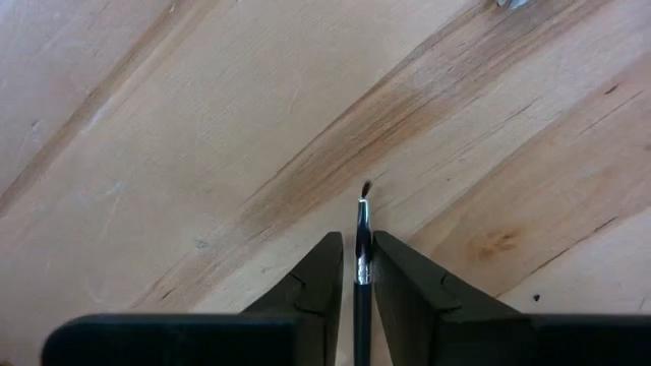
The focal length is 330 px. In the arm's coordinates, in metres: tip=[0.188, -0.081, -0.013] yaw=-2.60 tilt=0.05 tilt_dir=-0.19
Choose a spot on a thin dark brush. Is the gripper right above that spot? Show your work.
Thin dark brush: pixel (362, 253)
Where the gripper would land: (358, 241)
Error right in the picture ≈ 0.001 m
Error up in the picture ≈ -0.004 m
Picture right, in the arm's axes = (cos(yaw), sin(yaw)) = (cos(-2.60), sin(-2.60)) = (-0.857, -0.516)
Picture up, in the arm's axes = (-sin(yaw), cos(yaw)) = (0.516, -0.857)
Move = error right · picture right + error up · picture up = 0.001 · (-0.857, -0.516) + (-0.004) · (0.516, -0.857) = (-0.003, 0.003) m
Goal = tip + move = (0.188, -0.081) + (-0.003, 0.003) = (0.185, -0.078) m
Length of the move = √((-0.003)² + 0.003²) = 0.004 m
Lined up (within 0.02 m)? 0.004 < 0.02, so yes
